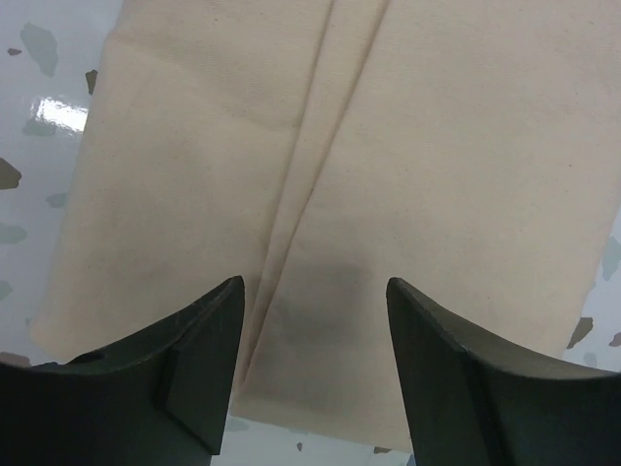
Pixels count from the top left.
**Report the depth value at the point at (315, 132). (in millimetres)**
162 mm

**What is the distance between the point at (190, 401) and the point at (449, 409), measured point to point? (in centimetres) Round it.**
6 cm

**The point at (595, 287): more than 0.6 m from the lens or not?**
no

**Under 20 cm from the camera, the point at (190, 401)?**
yes

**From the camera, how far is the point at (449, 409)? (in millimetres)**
78 mm

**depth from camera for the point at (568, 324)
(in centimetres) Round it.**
19 cm

